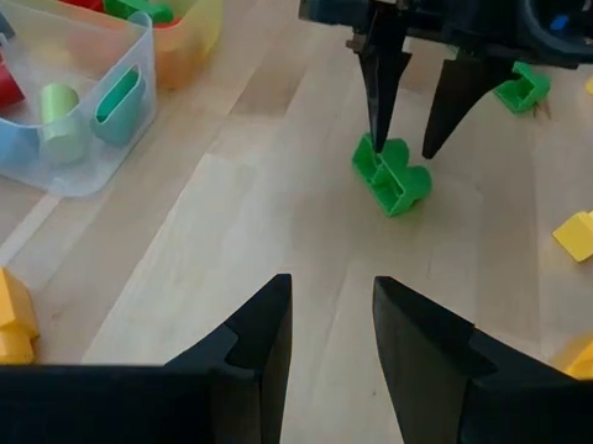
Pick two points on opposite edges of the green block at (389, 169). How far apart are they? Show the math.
Physical span ≈ 3.8 cm
Edge pixels: (367, 185), (408, 157)
Span in the image = √((408 − 367)² + (185 − 157)²) = 50 px
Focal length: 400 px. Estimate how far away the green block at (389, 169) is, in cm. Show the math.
Depth = focal length × physical span / span in the image = 400 × 3.8 / 50 = 30.4 cm
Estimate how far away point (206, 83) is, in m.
0.386
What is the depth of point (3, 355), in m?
0.214
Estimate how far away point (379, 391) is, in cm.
24.7
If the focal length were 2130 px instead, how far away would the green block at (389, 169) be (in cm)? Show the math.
Depth = focal length × physical span / span in the image = 2130 × 3.8 / 50 = 161.9 cm
